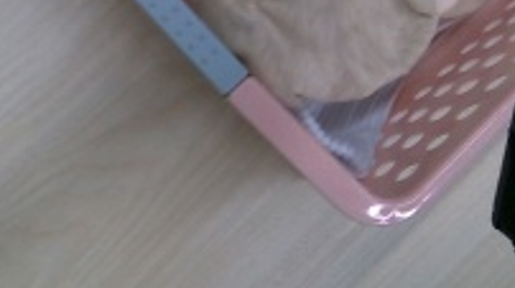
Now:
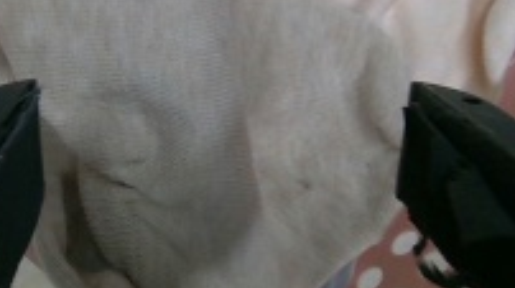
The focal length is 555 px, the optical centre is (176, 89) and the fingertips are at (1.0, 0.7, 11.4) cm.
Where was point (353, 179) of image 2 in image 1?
[389, 38]
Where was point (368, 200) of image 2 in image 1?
[399, 51]
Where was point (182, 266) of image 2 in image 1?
[290, 42]
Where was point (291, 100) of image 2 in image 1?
out of view
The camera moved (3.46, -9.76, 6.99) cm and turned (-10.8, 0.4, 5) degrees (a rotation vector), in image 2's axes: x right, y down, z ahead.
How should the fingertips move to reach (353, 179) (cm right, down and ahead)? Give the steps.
In image 1: (389, 38)
Lens distortion: small
Corrected for the turn = (389, 38) rotated by (10.8, -0.4, -5) degrees = (383, -90)
Shift in y = -90 − 179 = -269 px
Pixels from centre = -90 − 89 = -179 px
Depth = (focal length × move down − pixels from centre × move ahead) / shift = (555 × (-9.76) − (-179) × 6.99) / (-269) = (-5416.8 − (-1251.21)) / (-269) = -4165.59 / (-269) = 15.5 cm
Right of the camera = (x − centre x) × depth / focal length = (353 − 176) × 15.5 / 555 = 4.9 cm
Down from the camera = (y − centre y) × depth / focal length = (179 − 89) × 15.5 / 555 = 2.5 cm
Offset = (right, down, depth) − fingertips = (4.9, 2.5, 15.5) − (1.0, 0.7, 11.4) = (3.9, 1.8, 4.1) cm
Between the fingers? no
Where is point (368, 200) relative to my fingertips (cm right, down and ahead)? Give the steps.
In image 1: (399, 51)
Lens distortion: small
Corrected for the turn = (399, 51) rotated by (10.8, -0.4, -5) degrees = (393, -76)
Shift in y = -76 − 200 = -276 px
Pixels from centre = -76 − 89 = -165 px
Depth = (focal length × move down − pixels from centre × move ahead) / shift = (555 × (-9.76) − (-165) × 6.99) / (-276) = (-5416.8 − (-1153.35)) / (-276) = -4263.45 / (-276) = 15.4 cm
Right of the camera = (x − centre x) × depth / focal length = (368 − 176) × 15.4 / 555 = 5.3 cm
Down from the camera = (y − centre y) × depth / focal length = (200 − 89) × 15.4 / 555 = 3.1 cm
Offset = (right, down, depth) − fingertips = (5.3, 3.1, 15.4) − (1.0, 0.7, 11.4) = (4.3, 2.4, 4.0) cm
Between the fingers? no
